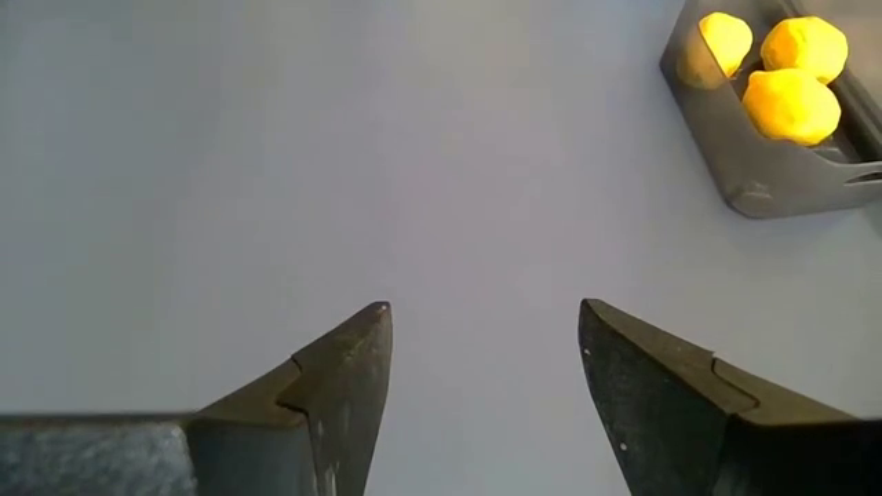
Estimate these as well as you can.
The distance from the gripper fingertips to the grey basket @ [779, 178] is what?

11.8 inches.

